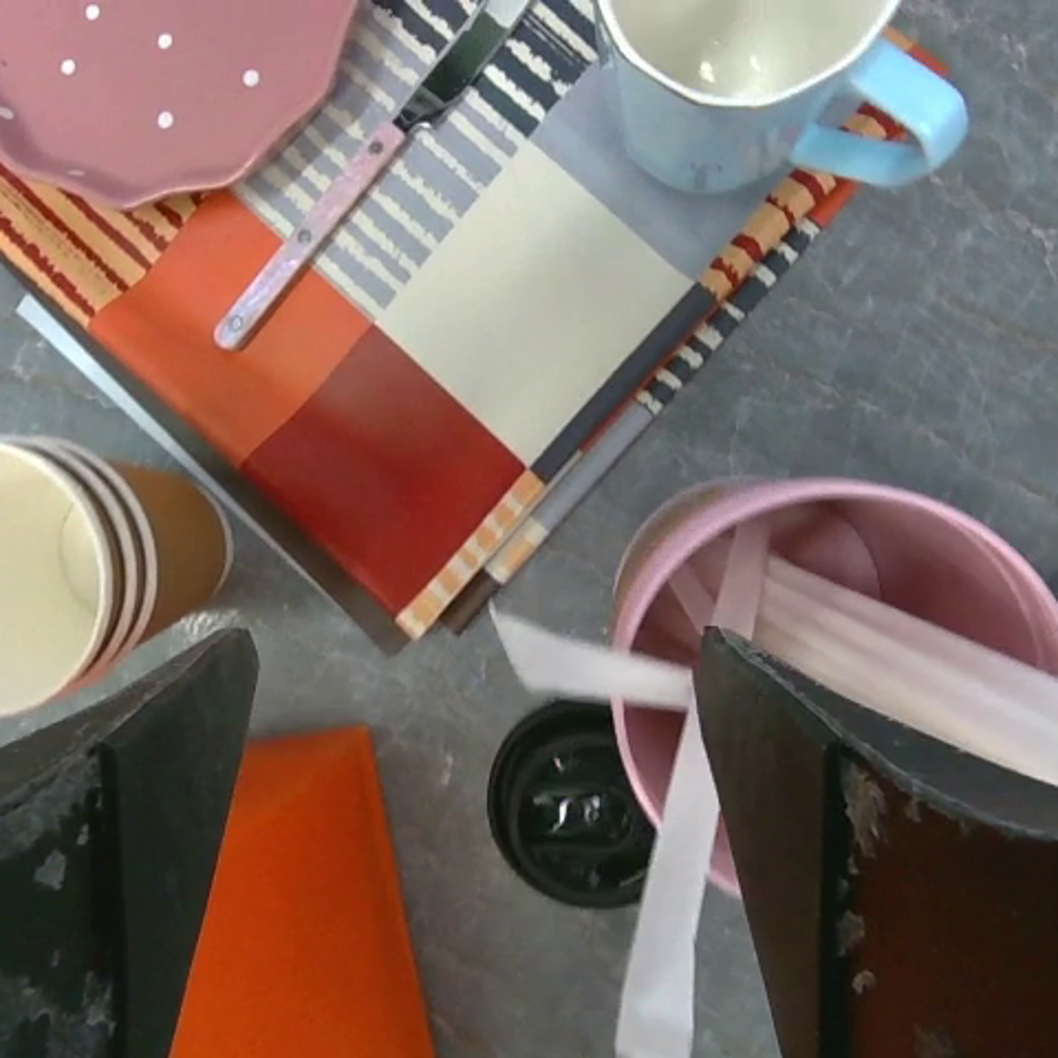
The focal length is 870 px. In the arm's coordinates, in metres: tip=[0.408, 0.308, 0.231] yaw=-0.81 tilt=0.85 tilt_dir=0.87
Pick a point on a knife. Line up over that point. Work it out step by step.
Knife: at (481, 34)
Going straight down, the gripper lands at: (546, 569)
Error right in the picture ≈ -0.022 m
Error up in the picture ≈ 0.217 m
Picture right, in the arm's axes = (cos(yaw), sin(yaw)) = (cos(-0.81), sin(-0.81)) = (0.689, -0.724)
Picture up, in the arm's axes = (-sin(yaw), cos(yaw)) = (0.724, 0.689)
Move = error right × picture right + error up × picture up = -0.022 × (0.689, -0.724) + 0.217 × (0.724, 0.689) = (0.142, 0.165) m
Target = tip + move = (0.408, 0.308) + (0.142, 0.165) = (0.550, 0.473) m
Distance to move = √(0.142² + 0.165²) = 0.218 m
Already lined up (within 0.02 m)? 0.218 ≥ 0.02, so no
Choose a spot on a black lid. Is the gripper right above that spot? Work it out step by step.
Black lid: at (574, 836)
Going straight down, the gripper lands at: (546, 569)
Error right in the picture ≈ 0.012 m
Error up in the picture ≈ -0.107 m
Picture right, in the arm's axes = (cos(yaw), sin(yaw)) = (cos(-0.81), sin(-0.81)) = (0.689, -0.724)
Picture up, in the arm's axes = (-sin(yaw), cos(yaw)) = (0.724, 0.689)
Move = error right × picture right + error up × picture up = 0.012 × (0.689, -0.724) + (-0.107) × (0.724, 0.689) = (-0.069, -0.082) m
Target = tip + move = (0.408, 0.308) + (-0.069, -0.082) = (0.339, 0.226) m
Distance to move = √((-0.069)² + (-0.082)²) = 0.107 m
Lined up (within 0.02 m)? 0.107 ≥ 0.02, so no
